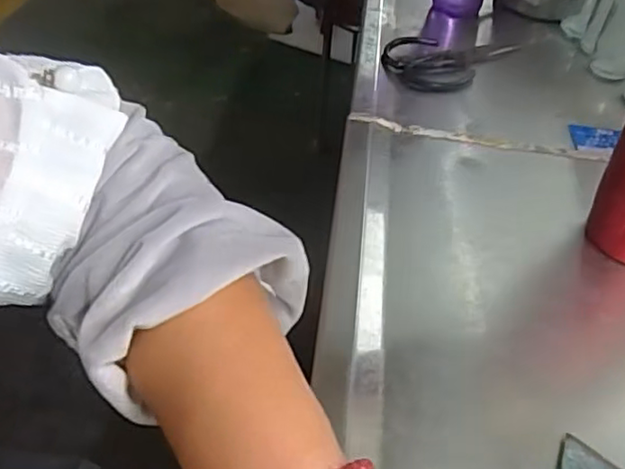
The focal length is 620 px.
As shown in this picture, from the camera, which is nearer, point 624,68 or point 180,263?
point 180,263

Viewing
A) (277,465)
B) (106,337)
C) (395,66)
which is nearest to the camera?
(277,465)

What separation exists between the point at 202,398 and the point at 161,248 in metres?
0.064

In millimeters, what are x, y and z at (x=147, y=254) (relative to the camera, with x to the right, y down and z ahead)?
(-67, 8, 267)

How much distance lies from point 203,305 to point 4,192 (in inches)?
3.43

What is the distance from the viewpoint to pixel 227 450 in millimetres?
237

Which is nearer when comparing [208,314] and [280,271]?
[208,314]

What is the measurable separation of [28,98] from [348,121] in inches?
14.91

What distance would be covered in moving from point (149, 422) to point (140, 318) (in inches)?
2.60

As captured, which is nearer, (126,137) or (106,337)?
(106,337)

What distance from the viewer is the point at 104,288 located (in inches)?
10.48

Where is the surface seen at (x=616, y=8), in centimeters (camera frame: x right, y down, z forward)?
(37.8, -28.1, 73.9)

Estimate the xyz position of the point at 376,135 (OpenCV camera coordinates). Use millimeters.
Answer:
(64, -97, 605)

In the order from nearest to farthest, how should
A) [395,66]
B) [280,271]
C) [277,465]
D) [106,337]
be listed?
[277,465]
[106,337]
[280,271]
[395,66]

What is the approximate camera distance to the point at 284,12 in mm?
1489

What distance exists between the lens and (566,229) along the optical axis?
0.532 m

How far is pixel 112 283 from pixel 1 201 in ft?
0.168

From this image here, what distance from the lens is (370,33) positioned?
29.92 inches

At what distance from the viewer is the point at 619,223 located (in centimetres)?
49.1

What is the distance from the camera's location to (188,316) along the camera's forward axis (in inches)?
10.36

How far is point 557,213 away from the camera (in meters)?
0.544

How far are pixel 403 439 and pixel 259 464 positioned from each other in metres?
0.157

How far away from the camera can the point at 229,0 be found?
4.834ft
